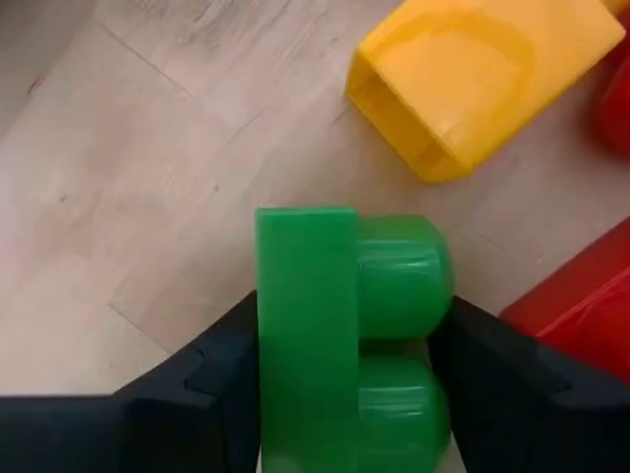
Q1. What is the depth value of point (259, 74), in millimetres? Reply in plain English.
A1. By my estimate, point (259, 74) is 103 mm from the camera.

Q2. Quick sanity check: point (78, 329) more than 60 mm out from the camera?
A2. Yes.

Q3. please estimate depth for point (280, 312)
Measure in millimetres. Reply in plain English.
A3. The distance between the camera and point (280, 312) comes out to 78 mm.

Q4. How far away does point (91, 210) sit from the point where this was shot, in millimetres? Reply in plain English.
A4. Point (91, 210) has a depth from the camera of 105 mm.

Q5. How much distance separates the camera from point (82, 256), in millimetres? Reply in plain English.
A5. The distance from the camera to point (82, 256) is 106 mm.

